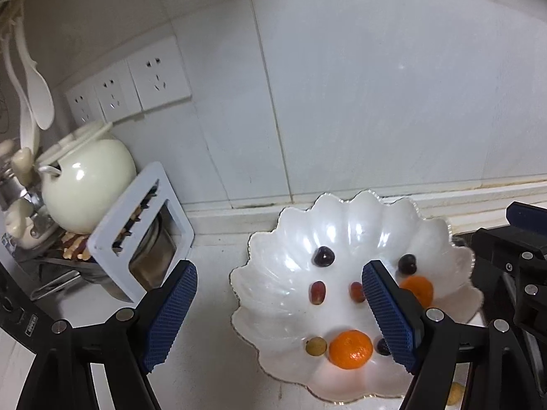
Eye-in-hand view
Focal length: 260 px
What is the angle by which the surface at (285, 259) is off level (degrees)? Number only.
49
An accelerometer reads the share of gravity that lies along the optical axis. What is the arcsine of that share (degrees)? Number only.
37
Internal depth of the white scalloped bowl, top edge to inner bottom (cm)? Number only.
6.0
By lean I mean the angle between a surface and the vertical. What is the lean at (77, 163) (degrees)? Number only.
17
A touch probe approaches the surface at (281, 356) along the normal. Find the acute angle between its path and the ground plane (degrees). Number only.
36
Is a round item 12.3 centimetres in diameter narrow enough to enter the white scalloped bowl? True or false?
true
